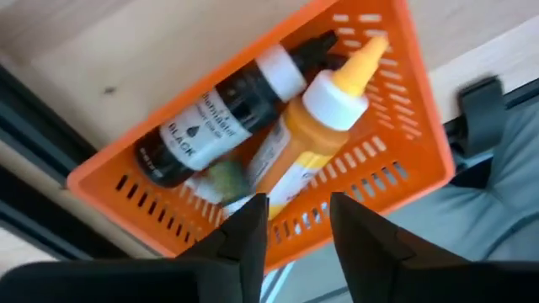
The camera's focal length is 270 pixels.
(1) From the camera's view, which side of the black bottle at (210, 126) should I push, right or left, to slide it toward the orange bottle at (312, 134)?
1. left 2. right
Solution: 1
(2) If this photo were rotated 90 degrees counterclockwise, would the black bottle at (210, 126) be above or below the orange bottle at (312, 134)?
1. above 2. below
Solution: 2
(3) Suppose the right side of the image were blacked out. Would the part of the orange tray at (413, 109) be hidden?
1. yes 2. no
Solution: 1
